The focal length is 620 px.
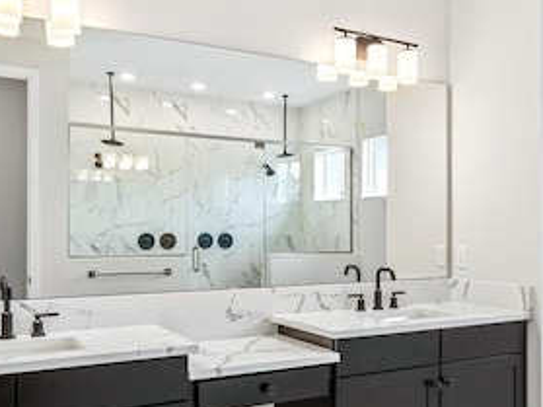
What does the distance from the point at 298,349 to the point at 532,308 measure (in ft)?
3.90

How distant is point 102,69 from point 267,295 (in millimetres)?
1209

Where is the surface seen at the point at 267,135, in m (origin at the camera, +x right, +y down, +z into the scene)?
(-0.01, -0.32, 2.97)

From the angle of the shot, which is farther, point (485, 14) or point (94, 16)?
point (485, 14)

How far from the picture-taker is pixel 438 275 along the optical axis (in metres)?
3.32

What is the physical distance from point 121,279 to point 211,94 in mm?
903

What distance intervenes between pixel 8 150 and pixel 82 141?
0.28 meters

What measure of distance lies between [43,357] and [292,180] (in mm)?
1471

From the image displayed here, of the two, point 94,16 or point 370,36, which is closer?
point 94,16

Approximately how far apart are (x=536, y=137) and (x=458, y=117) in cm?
55

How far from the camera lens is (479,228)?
317cm

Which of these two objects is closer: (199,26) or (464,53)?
(199,26)

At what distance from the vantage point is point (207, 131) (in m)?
2.84

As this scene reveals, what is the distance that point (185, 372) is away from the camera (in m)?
2.11

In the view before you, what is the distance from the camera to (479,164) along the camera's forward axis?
10.5 ft

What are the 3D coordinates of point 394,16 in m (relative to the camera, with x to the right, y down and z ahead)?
(0.65, -0.97, 3.29)

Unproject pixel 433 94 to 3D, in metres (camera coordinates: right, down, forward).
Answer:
(0.88, -0.59, 3.35)

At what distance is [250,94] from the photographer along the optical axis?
2933mm

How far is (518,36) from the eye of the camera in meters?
3.00

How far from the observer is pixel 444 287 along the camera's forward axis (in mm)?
3323

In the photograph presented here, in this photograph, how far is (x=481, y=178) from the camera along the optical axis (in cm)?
318
